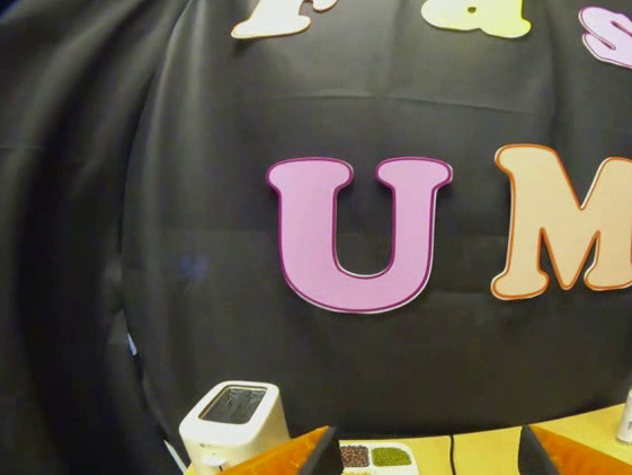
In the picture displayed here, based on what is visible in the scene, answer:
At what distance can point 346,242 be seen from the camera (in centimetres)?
62.0

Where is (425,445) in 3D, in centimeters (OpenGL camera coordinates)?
(18.0, -45.1, -56.1)

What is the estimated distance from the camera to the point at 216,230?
66.1 centimetres

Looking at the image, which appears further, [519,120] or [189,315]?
[189,315]

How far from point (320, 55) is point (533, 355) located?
788mm

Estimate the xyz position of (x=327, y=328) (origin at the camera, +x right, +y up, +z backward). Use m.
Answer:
(0.015, -0.184, -0.630)

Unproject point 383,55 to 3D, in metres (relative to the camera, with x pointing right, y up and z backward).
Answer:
(0.100, 0.397, -0.607)

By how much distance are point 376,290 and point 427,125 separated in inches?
13.46

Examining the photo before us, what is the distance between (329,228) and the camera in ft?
2.044

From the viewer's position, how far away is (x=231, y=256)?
2.159 ft

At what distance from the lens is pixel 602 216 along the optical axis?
51.3 centimetres

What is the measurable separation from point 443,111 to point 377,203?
0.740ft

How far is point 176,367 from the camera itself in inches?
27.18

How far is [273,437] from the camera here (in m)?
0.513

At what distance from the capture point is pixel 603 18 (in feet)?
1.677

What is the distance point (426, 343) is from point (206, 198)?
1.667ft

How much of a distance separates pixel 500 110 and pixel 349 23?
373 mm

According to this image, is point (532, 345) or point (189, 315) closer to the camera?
point (532, 345)

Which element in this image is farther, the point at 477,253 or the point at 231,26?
the point at 231,26

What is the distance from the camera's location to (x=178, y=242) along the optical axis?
67.4cm

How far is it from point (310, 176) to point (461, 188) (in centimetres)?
26.3
